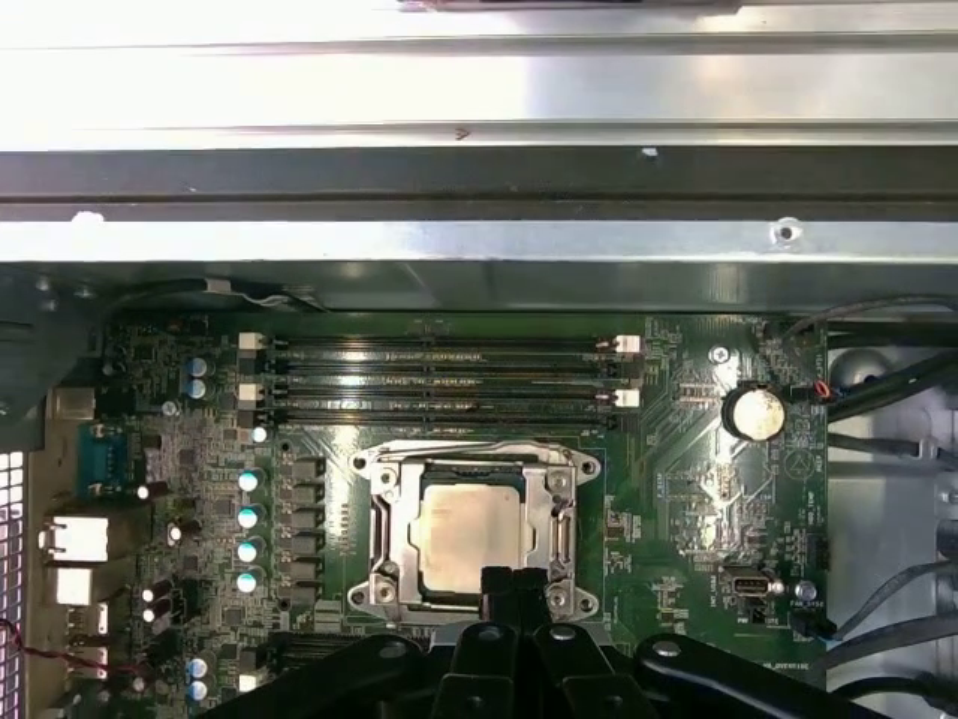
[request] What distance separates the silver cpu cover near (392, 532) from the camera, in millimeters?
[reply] It's roughly 240 millimeters from the lens.
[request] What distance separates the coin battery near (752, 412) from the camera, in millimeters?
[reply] It's roughly 234 millimeters from the lens.
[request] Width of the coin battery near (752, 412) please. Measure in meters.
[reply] Approximately 0.024 meters.
